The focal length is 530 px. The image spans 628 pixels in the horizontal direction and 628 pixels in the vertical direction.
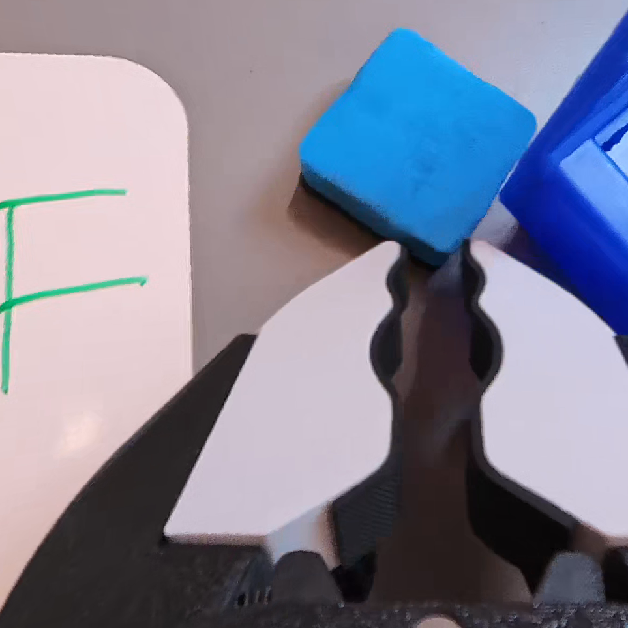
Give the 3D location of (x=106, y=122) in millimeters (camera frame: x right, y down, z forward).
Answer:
(-53, -53, 157)

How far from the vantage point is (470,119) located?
13.3cm

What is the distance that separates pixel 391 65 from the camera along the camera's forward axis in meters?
0.14

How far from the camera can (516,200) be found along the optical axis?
0.367ft

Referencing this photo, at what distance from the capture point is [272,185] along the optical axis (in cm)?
15.4

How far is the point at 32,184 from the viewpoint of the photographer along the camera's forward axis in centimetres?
15.4

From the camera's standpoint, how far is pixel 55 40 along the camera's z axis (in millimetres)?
161

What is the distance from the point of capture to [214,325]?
14.8 centimetres

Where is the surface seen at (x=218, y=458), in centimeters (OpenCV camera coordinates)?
(-1.2, 1.9, 7.9)

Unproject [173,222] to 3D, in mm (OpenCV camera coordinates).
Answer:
(-35, -25, 152)

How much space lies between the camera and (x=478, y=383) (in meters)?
0.14

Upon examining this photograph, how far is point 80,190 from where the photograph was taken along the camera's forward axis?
0.15 meters
